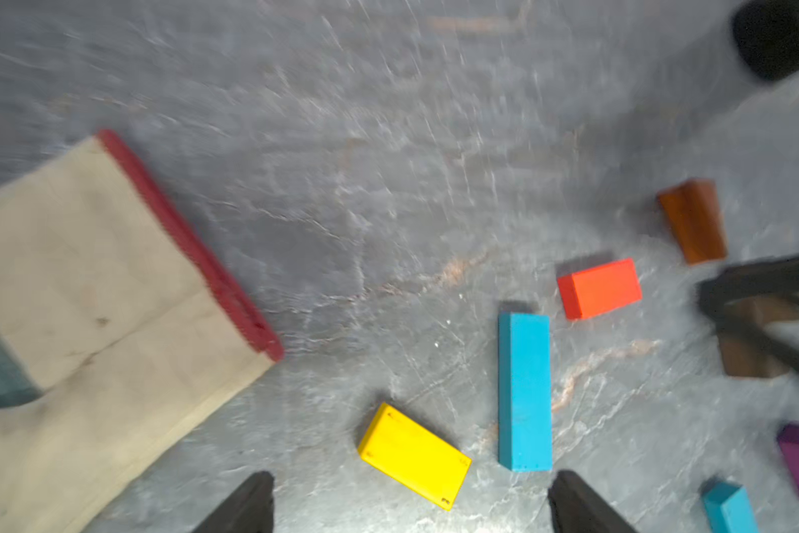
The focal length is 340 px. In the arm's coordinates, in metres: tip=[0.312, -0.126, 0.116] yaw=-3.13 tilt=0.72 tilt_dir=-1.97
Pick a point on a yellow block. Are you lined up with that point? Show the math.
Yellow block: at (400, 448)
Spot straight below the gripper: (345, 428)
Offset right in the picture ~ 0.027 m
Offset up in the picture ~ -0.009 m
Picture right, in the arm's axes = (cos(yaw), sin(yaw)) = (cos(-3.13), sin(-3.13)) = (-1.000, -0.012)
Picture up, in the arm's axes = (-sin(yaw), cos(yaw)) = (0.012, -1.000)
Move = offset right * picture right + offset up * picture up = 0.027 * (-1.000, -0.012) + (-0.009) * (0.012, -1.000) = (-0.027, 0.009) m
Goal = tip + move = (0.312, -0.126) + (-0.027, 0.009) = (0.285, -0.117) m
Distance to move = sqrt((-0.027)**2 + 0.009**2) = 0.028 m
Lined up (within 0.02 m)? 0.028 >= 0.02, so no
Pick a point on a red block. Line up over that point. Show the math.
Red block: at (601, 288)
Spot straight below the gripper: (345, 428)
Offset right in the picture ~ 0.173 m
Offset up in the picture ~ 0.081 m
Picture right, in the arm's axes = (cos(yaw), sin(yaw)) = (cos(-3.13), sin(-3.13)) = (-1.000, -0.012)
Picture up, in the arm's axes = (-sin(yaw), cos(yaw)) = (0.012, -1.000)
Move = offset right * picture right + offset up * picture up = 0.173 * (-1.000, -0.012) + 0.081 * (0.012, -1.000) = (-0.172, -0.083) m
Goal = tip + move = (0.312, -0.126) + (-0.172, -0.083) = (0.140, -0.209) m
Distance to move = sqrt((-0.172)**2 + (-0.083)**2) = 0.191 m
Lined up before the move (within 0.02 m)? 0.191 >= 0.02, so no
